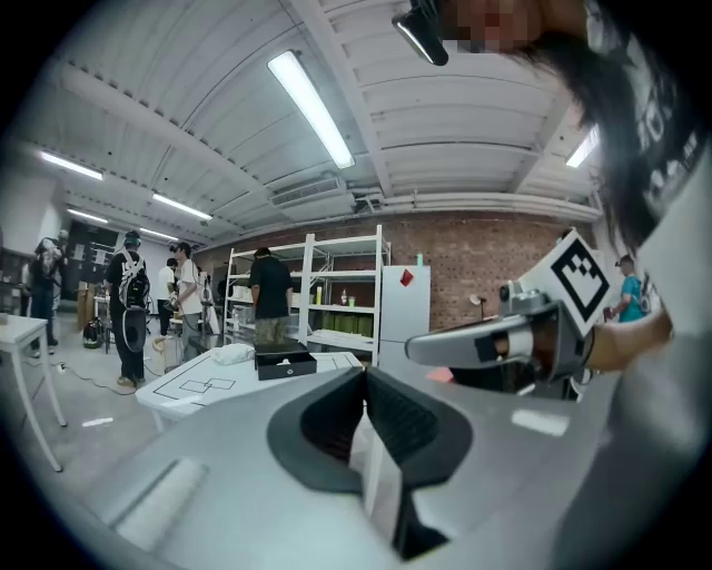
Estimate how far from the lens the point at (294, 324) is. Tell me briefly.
About 213 cm from the camera.
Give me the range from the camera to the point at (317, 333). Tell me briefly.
Looks like 215 cm.
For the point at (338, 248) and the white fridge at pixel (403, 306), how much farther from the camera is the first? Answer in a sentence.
It's 62 cm deeper.
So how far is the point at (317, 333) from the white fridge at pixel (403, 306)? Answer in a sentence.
I get 117 cm.
